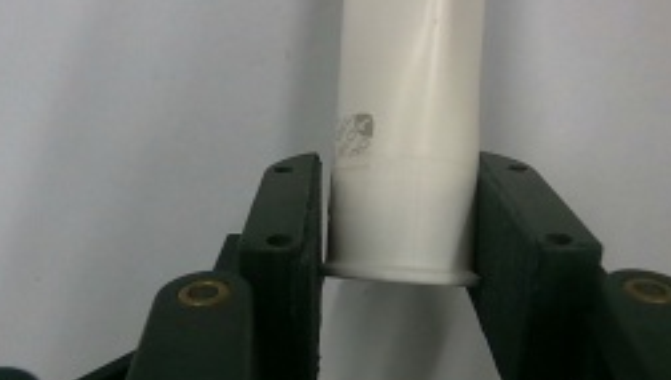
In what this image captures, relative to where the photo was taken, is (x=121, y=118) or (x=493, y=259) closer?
(x=493, y=259)

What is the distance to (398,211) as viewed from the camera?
0.079m

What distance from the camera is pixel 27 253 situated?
12.9cm

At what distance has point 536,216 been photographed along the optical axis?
0.074 metres

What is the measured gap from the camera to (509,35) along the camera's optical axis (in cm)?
12.4

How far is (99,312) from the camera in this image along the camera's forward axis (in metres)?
0.125

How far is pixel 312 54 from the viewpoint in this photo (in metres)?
0.128

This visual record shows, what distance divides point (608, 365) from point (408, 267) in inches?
1.08

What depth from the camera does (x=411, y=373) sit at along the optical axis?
0.386 feet

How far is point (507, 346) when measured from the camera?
0.249 ft

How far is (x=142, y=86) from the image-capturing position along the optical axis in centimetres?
13.1

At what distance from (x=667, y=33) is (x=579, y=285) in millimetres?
80

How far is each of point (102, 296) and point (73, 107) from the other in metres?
0.043

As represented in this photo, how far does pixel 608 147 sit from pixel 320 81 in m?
0.062

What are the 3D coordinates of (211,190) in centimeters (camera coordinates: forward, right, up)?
(12.6, -2.7, 0.0)

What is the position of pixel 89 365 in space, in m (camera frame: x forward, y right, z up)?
(0.124, -0.053, -0.038)

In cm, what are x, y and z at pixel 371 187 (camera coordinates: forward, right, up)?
(8.1, 0.5, 0.0)

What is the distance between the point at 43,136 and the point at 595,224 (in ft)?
0.397

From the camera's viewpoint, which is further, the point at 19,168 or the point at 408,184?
the point at 19,168

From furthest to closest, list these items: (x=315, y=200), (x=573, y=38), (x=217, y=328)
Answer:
(x=573, y=38) → (x=315, y=200) → (x=217, y=328)

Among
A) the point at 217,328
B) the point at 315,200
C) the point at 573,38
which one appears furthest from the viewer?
the point at 573,38

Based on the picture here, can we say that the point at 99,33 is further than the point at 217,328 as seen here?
Yes

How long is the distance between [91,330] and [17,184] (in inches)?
1.45
